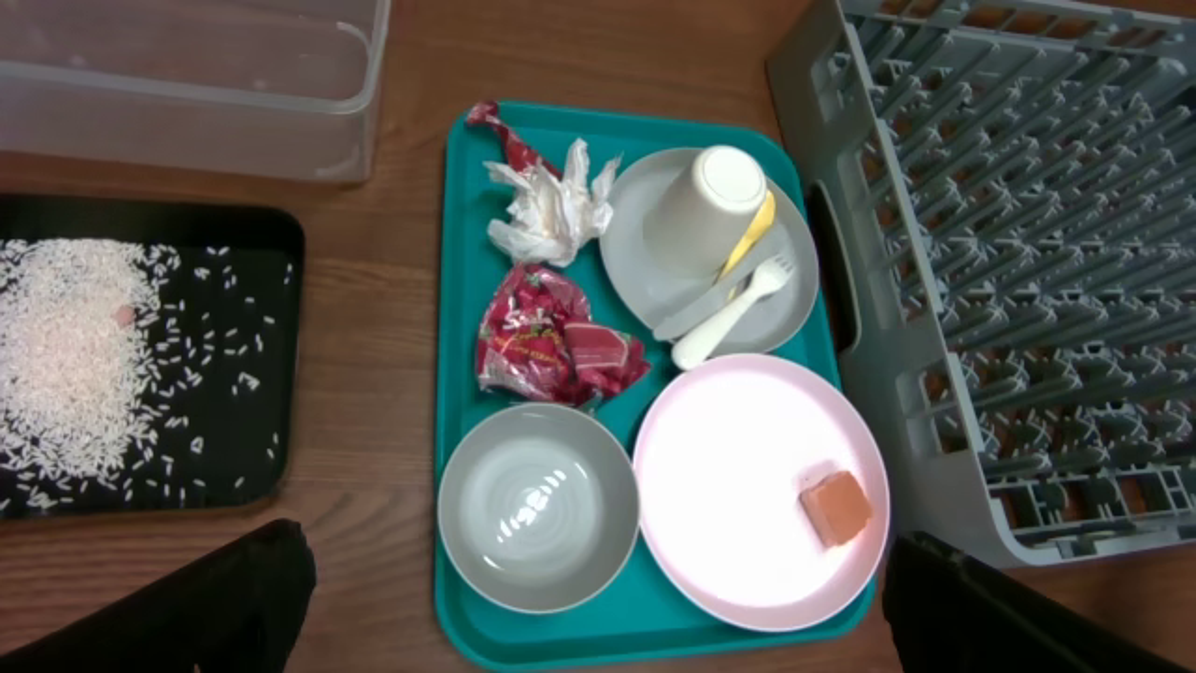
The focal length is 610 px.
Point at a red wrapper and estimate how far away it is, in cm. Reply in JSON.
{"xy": [563, 361], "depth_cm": 41.4}
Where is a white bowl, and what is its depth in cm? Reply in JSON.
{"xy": [537, 505], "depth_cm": 39.1}
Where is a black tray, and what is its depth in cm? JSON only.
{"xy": [238, 421], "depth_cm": 37.3}
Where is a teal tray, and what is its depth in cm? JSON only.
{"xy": [641, 623], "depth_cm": 39.0}
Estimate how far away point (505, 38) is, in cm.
53.0
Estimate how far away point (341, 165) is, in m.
0.423
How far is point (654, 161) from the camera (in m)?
0.505
